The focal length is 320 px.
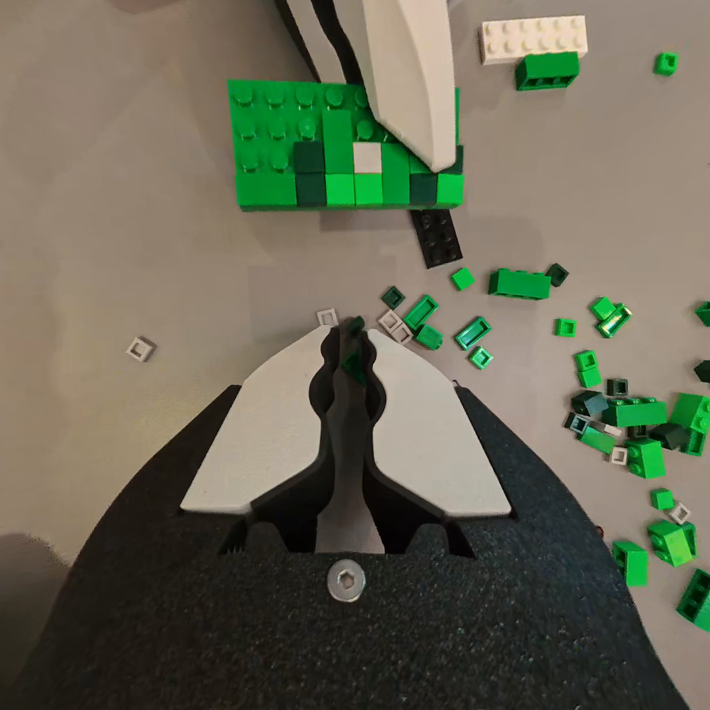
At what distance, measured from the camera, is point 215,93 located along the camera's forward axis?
0.140m

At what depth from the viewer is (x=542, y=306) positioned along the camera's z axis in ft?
0.506

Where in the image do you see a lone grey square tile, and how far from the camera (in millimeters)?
(140, 348), 138 millimeters

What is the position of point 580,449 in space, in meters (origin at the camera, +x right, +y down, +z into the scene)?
(0.108, 0.045, 0.157)

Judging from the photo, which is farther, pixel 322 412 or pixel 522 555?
pixel 322 412

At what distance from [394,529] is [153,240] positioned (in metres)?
0.147

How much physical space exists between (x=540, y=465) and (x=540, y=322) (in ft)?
0.335

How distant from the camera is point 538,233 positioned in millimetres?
153

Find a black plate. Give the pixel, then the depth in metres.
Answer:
[437,239], 0.146 metres

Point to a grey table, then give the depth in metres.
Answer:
(89, 179), 0.136 metres

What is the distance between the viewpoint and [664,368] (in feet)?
0.524

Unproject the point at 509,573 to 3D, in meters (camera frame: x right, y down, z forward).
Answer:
(0.026, 0.036, 0.054)

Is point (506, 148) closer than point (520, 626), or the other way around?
point (520, 626)

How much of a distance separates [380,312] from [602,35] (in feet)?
0.547

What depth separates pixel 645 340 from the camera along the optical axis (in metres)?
0.159

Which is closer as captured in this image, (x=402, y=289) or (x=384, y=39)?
(x=384, y=39)

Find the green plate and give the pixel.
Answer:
(281, 137)

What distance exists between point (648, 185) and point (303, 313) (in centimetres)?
17.5

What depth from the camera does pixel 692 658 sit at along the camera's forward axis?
163 mm

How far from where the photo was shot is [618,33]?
0.155 m

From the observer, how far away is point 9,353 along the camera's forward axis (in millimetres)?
134

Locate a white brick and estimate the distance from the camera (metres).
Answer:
[534, 37], 0.147 metres
